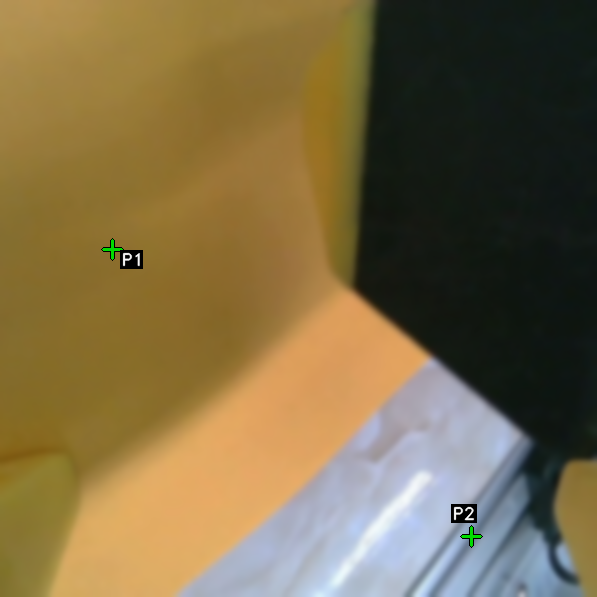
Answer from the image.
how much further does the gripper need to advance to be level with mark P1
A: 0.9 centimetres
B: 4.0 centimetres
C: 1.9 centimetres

C

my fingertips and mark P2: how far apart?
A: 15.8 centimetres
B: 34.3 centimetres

A

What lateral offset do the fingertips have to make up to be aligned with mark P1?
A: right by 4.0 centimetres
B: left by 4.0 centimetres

B

